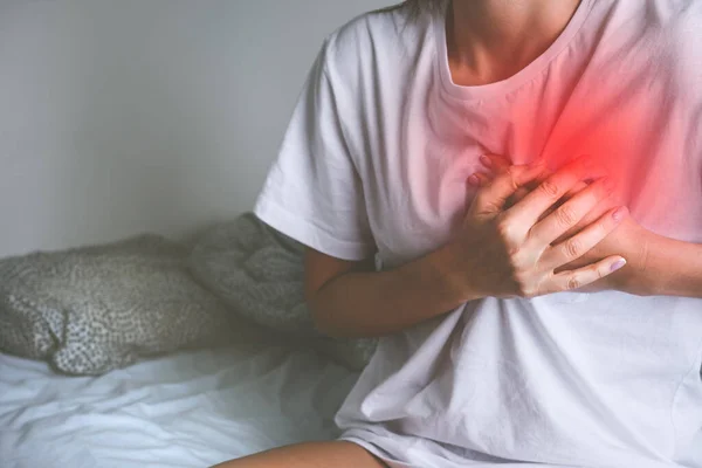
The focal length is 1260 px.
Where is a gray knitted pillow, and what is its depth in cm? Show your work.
Pixel: (267, 283)
Endpoints: (208, 232), (363, 365)
Apparent span = sqrt((363 - 208)**2 + (365 - 232)**2) = 204 px
Real span ~ 27.0 cm
Depth = focal length * real span / apparent span = 1260 * 27.0 / 204 = 166.8 cm
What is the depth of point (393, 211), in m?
1.166
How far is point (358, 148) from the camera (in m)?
1.199
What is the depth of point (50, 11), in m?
1.799
